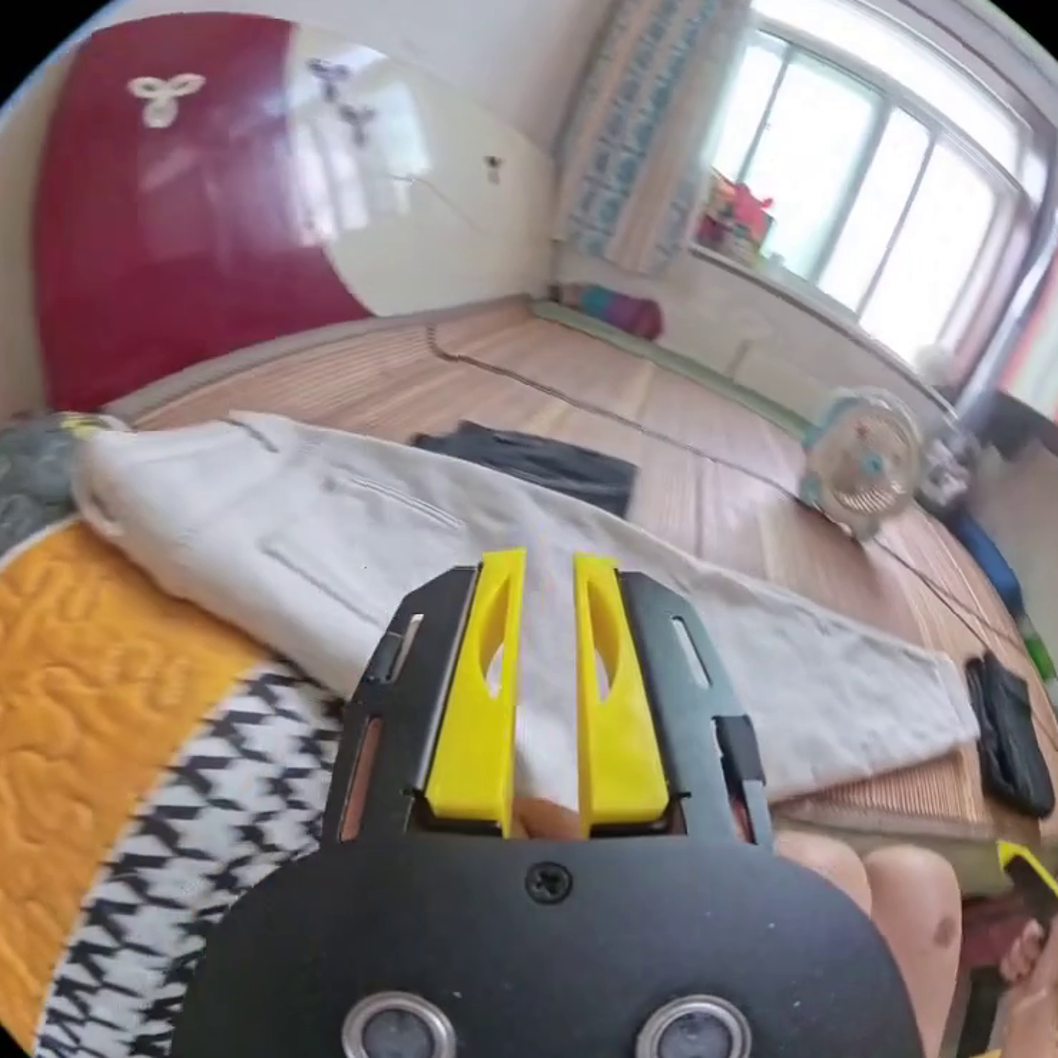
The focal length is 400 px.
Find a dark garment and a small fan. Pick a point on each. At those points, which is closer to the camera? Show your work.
Dark garment: pixel (600, 480), depth ≈ 55.0 cm
Small fan: pixel (862, 470), depth ≈ 79.2 cm
Comparison: 55.0 < 79.2
Closer: dark garment
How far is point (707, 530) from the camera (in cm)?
64.1
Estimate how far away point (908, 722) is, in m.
0.417
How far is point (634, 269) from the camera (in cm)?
146.9
